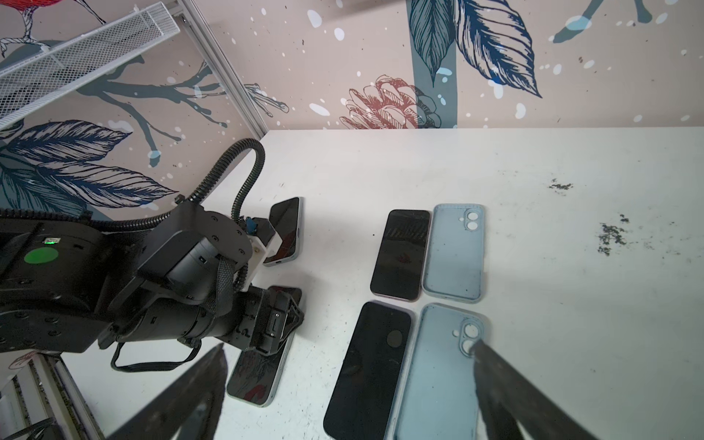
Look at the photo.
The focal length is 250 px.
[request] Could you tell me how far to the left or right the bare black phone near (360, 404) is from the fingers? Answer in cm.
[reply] 1.1 right
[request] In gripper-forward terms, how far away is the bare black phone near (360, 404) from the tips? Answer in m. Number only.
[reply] 0.101
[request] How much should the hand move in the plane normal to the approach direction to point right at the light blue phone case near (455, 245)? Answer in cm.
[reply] 15.5 right and 11.1 down
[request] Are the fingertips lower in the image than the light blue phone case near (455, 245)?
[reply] yes
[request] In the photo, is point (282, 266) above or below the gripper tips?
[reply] above
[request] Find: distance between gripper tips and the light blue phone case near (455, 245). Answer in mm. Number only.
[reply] 315
